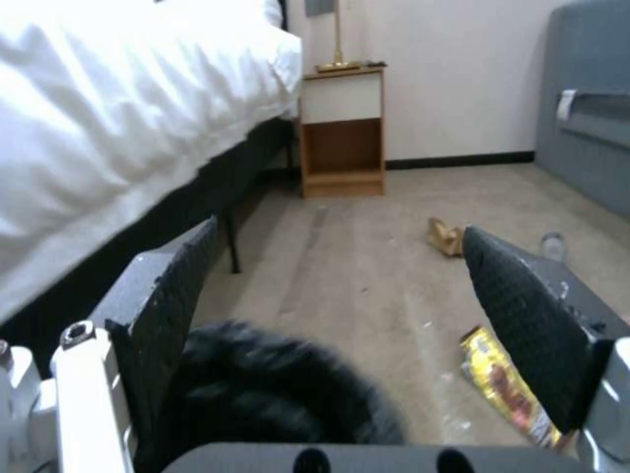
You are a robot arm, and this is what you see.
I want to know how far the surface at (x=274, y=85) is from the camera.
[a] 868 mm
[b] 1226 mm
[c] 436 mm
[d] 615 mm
[b]
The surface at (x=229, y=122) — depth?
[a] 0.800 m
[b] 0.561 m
[a]
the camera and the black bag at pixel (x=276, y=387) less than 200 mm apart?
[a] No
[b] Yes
[a]
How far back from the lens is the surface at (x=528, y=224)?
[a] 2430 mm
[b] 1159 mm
[b]
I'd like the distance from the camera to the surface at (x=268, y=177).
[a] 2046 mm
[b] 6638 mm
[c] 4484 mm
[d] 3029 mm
[a]
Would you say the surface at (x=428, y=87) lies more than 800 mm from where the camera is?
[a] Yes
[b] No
[a]
